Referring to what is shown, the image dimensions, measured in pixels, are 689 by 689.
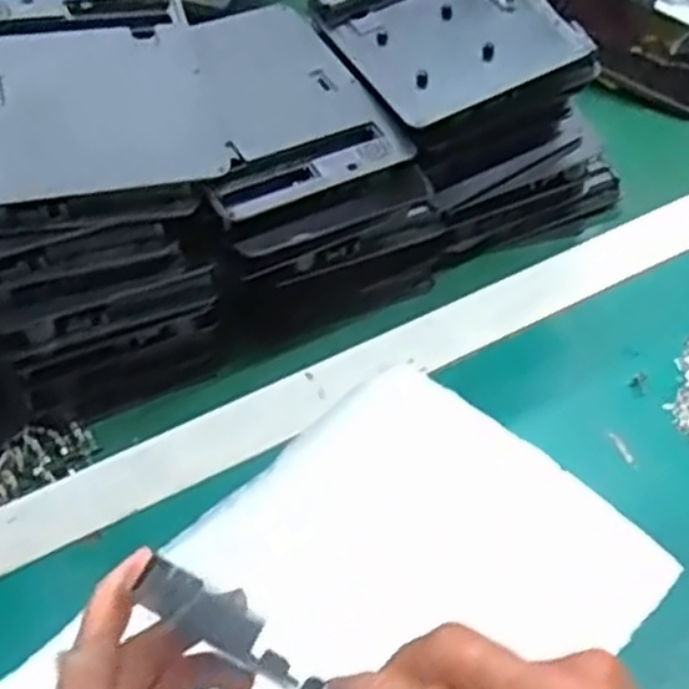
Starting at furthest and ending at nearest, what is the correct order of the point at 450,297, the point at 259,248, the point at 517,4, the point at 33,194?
1. the point at 450,297
2. the point at 517,4
3. the point at 259,248
4. the point at 33,194

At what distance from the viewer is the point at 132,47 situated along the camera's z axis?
1.511 feet

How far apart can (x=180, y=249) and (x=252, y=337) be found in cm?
12.6

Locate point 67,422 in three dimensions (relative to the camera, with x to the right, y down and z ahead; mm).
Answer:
(-155, 44, 532)

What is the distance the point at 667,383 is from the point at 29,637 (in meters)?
0.356

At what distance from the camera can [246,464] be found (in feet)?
1.670

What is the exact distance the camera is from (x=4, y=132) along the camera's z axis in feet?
1.388

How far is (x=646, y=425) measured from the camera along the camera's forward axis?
50.1 centimetres

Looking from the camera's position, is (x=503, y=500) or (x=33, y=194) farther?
(x=503, y=500)

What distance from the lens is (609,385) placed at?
1.694 ft

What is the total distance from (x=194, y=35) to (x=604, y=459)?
304mm

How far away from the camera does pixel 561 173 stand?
1.880 ft

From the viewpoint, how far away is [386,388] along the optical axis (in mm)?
525

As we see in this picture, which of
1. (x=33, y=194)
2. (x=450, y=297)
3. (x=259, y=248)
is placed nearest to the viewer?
(x=33, y=194)

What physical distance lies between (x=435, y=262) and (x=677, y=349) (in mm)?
156

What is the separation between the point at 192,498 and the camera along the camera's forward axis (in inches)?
19.56

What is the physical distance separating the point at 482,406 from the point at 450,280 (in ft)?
0.388

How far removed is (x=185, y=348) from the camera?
54.8 centimetres

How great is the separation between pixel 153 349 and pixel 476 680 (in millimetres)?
304

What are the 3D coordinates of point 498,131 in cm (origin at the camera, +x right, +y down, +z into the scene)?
(8.9, -12.3, 53.6)

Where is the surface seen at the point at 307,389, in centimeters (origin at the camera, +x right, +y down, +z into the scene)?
(-2.1, 2.6, 53.3)

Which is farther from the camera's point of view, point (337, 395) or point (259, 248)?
point (337, 395)
